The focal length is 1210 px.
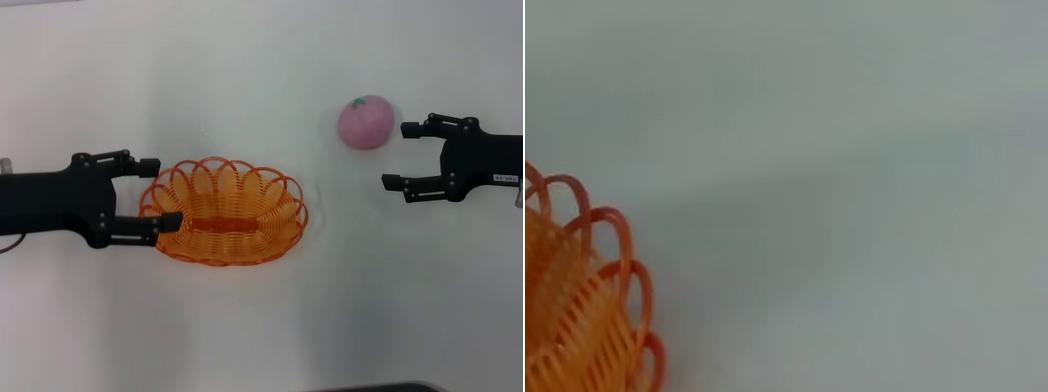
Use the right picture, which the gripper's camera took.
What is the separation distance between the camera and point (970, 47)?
567 mm

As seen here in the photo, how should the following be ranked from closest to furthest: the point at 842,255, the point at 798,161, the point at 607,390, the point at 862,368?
1. the point at 607,390
2. the point at 862,368
3. the point at 842,255
4. the point at 798,161

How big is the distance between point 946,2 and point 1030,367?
30.8 centimetres

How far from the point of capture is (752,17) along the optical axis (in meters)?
0.611

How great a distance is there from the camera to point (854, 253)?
0.407m

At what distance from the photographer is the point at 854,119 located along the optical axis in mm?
499

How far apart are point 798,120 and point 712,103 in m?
0.042

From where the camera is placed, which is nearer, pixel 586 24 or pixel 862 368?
pixel 862 368

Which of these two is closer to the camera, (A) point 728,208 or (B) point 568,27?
(A) point 728,208

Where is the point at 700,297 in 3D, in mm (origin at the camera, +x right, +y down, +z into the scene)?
(-27, 32, 385)

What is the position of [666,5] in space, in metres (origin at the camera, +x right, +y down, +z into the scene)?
(-0.063, -0.101, 0.630)

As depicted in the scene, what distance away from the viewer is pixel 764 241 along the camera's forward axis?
41.4 centimetres

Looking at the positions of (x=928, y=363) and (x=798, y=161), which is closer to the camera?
(x=928, y=363)

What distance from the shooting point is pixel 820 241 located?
413 millimetres

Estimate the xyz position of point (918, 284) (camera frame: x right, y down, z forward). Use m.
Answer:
(0.042, 0.028, 0.389)

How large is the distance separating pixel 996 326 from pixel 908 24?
0.257 m

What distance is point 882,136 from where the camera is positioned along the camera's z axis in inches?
19.09

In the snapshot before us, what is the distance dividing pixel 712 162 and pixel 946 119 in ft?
0.329

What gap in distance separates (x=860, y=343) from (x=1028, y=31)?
26.8 cm

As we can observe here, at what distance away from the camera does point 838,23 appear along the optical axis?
59.9cm

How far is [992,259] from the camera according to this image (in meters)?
0.402

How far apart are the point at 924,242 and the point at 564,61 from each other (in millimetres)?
230

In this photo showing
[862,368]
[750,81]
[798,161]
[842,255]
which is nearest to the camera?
[862,368]
